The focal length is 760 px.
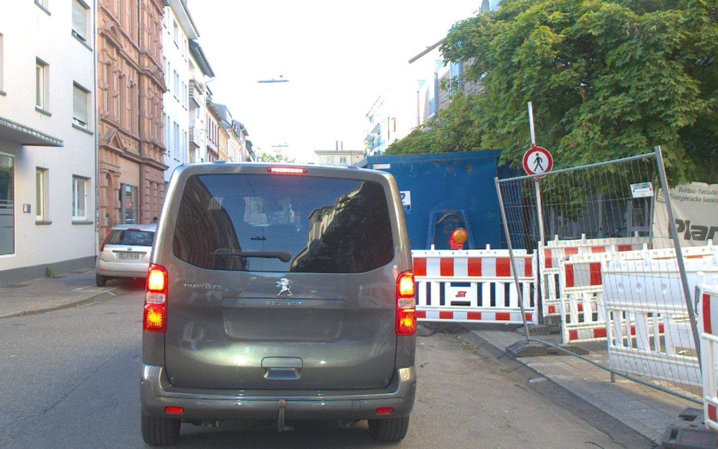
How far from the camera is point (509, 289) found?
12.7m

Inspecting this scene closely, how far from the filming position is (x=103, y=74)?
2671 centimetres

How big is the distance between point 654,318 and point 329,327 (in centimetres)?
339

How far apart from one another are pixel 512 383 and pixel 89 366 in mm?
4364

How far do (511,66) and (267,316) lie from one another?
7.64m

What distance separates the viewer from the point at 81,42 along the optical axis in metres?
24.2

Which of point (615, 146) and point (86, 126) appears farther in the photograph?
point (86, 126)

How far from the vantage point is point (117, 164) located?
28.6 m

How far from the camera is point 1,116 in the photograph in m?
17.6

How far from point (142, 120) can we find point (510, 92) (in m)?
25.3

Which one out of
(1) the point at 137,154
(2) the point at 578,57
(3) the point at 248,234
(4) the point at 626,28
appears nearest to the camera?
(3) the point at 248,234

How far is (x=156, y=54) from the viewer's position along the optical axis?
37.1 m

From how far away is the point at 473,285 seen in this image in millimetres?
12513

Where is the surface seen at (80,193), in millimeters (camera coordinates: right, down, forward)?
(-9506, -1007, 25717)

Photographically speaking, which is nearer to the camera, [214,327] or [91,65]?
[214,327]

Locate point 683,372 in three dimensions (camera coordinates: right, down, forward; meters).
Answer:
(2.68, 1.16, 6.33)

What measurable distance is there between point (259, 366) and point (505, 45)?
791 cm

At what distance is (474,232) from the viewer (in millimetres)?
12496

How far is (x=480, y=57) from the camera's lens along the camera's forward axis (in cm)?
1242

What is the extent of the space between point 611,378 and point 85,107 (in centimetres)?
2204

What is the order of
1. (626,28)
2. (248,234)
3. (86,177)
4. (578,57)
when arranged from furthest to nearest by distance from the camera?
(86,177), (578,57), (626,28), (248,234)

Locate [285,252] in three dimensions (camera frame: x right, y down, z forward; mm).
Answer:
(-450, 167, 4663)

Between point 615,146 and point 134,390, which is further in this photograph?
point 615,146
